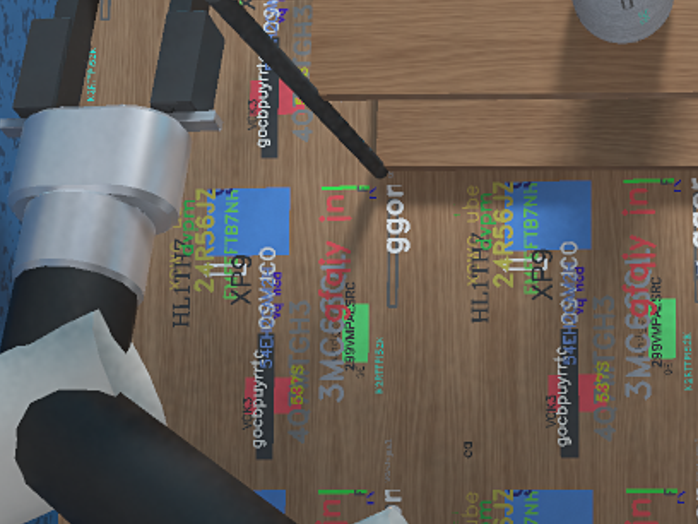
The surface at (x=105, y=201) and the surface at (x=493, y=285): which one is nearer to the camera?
the surface at (x=105, y=201)

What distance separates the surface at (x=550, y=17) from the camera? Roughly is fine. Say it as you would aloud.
three feet

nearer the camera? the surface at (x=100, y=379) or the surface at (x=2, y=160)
the surface at (x=100, y=379)

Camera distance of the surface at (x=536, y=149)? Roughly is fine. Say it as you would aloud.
four feet

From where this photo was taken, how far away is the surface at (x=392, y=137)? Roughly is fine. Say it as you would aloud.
four feet

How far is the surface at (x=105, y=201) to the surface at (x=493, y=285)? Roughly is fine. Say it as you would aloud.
one foot

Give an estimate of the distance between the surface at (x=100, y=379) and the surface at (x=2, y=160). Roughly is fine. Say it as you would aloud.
one foot

